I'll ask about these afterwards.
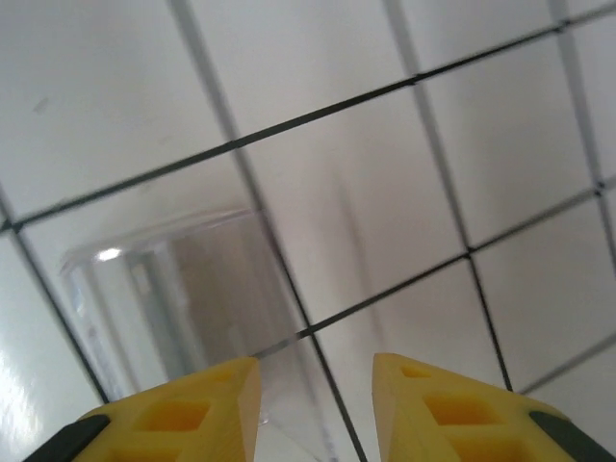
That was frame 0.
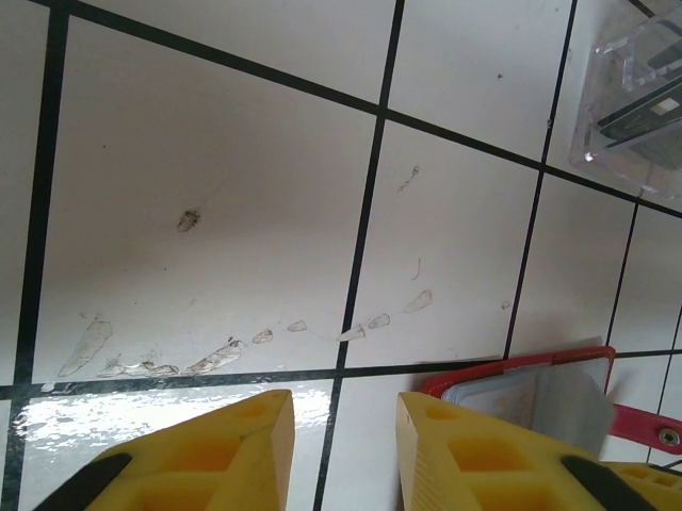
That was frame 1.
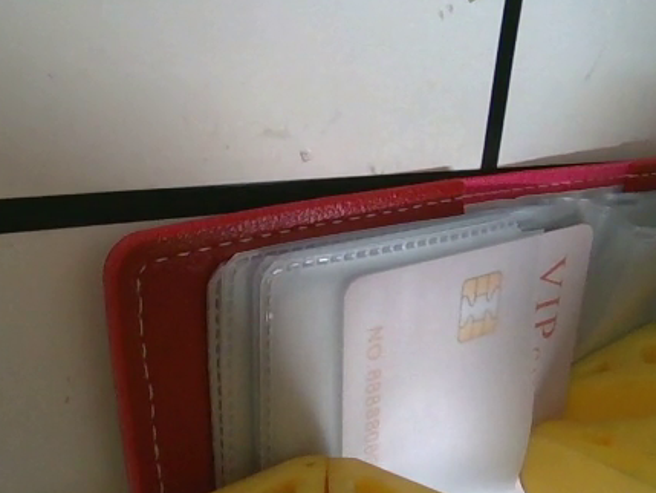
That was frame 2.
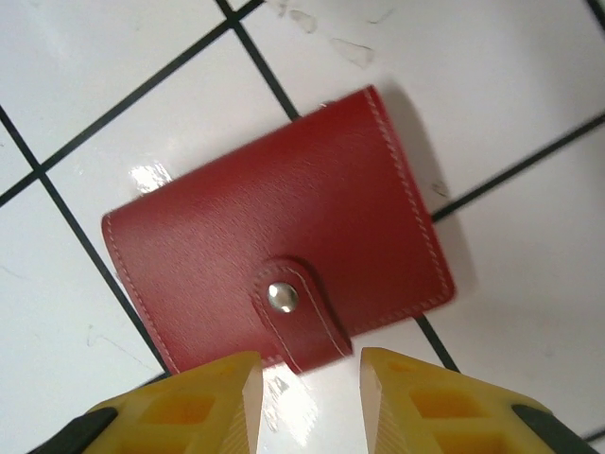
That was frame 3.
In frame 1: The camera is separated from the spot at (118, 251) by 11.8 cm.
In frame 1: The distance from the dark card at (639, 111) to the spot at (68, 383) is 25.9 cm.
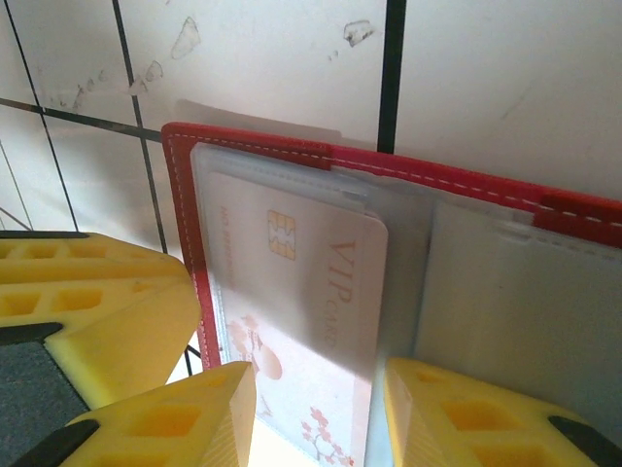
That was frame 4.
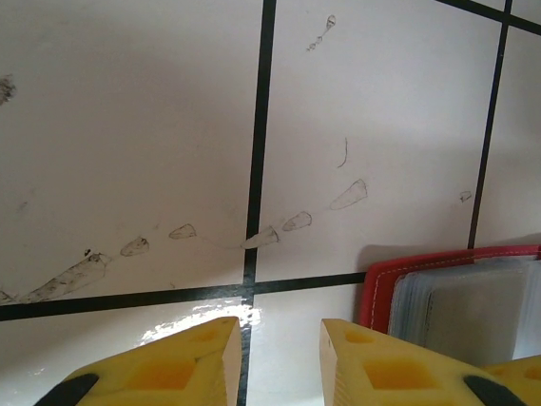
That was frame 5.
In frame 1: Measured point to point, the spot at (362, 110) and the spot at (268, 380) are 10.2 cm apart.
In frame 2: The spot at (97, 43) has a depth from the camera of 6.6 cm.
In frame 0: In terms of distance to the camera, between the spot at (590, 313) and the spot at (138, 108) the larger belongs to the spot at (590, 313).
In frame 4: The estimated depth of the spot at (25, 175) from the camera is 25.5 cm.
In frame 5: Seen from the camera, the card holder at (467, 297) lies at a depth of 14.1 cm.
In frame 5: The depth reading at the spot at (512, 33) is 14.6 cm.
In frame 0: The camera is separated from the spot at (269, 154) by 18.2 cm.
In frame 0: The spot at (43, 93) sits 15.6 cm from the camera.
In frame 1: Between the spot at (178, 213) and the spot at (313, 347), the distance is 6.7 cm.
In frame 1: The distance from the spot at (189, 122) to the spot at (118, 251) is 4.2 cm.
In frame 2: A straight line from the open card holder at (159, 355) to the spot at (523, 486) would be 8.3 cm long.
